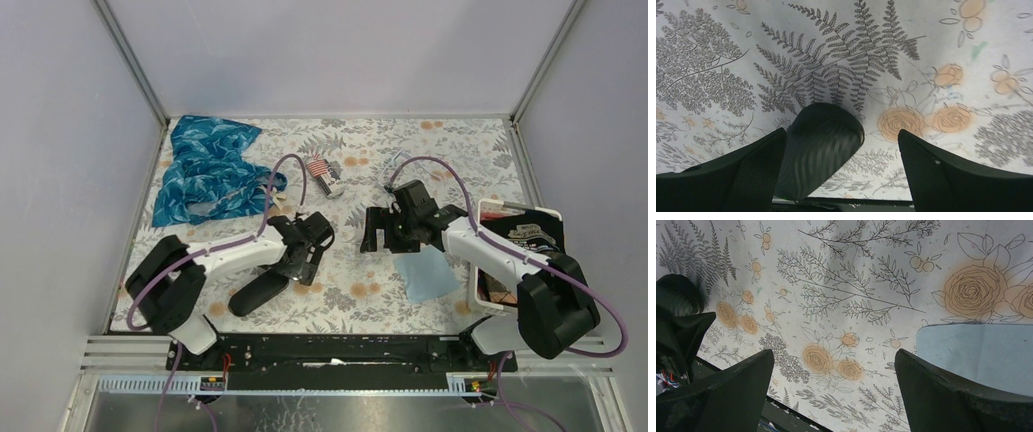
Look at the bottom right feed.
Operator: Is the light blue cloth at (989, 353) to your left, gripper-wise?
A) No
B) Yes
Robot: A
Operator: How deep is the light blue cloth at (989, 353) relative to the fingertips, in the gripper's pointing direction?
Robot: 1.3 cm.
